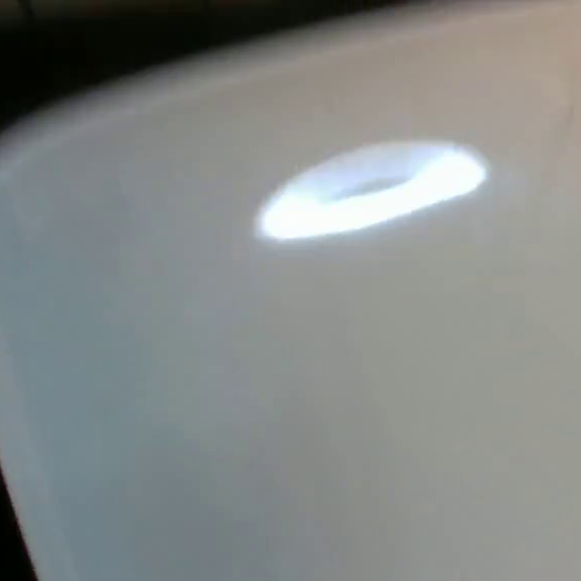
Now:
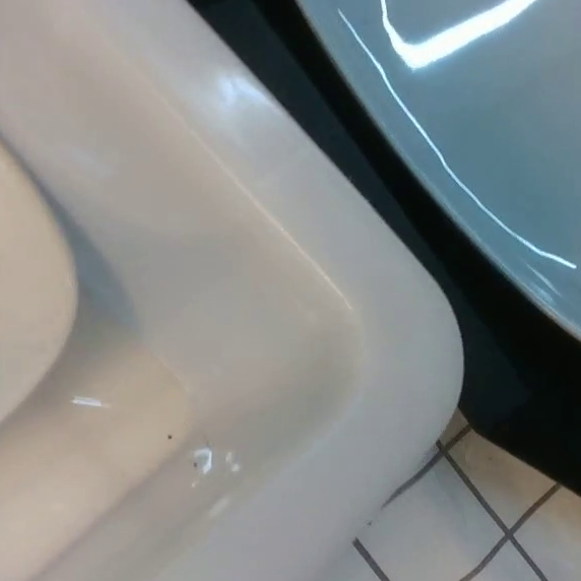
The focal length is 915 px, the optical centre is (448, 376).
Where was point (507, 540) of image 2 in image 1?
out of view
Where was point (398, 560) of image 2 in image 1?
out of view
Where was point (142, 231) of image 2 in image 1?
out of view
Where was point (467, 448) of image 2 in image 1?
out of view
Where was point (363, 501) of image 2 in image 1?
out of view
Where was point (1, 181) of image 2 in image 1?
out of view
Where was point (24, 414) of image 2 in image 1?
out of view
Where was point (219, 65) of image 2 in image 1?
out of view
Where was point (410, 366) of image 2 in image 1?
out of view
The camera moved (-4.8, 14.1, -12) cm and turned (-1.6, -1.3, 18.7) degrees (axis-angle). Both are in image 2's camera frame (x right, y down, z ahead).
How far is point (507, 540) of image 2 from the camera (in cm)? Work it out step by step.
Same point in image 1: out of view, so can't triangulate
Depth by eye ≈ 33.6 cm
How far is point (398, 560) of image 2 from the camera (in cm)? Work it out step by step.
Same point in image 1: out of view, so can't triangulate
Depth by eye ≈ 32.1 cm
